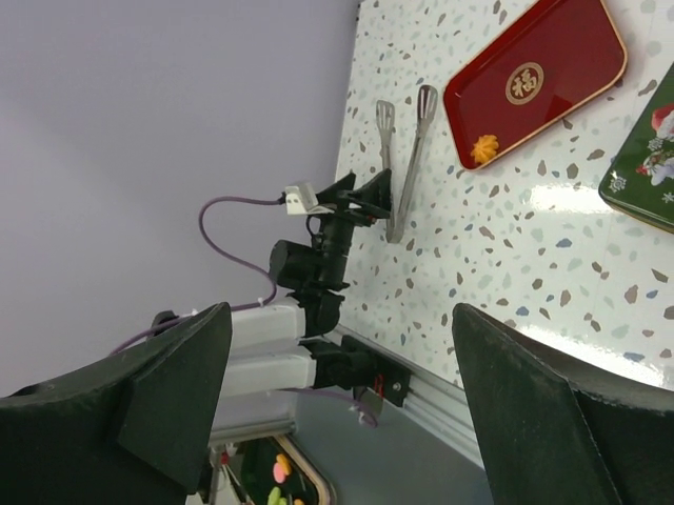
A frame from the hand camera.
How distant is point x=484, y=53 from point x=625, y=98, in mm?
About 217 mm.
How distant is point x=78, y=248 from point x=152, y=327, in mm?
About 305 mm.
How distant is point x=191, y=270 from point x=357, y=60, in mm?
About 577 mm.
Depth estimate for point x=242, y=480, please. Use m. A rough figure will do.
About 1.11 m.
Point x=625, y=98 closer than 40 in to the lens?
Yes.
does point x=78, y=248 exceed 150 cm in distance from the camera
No.
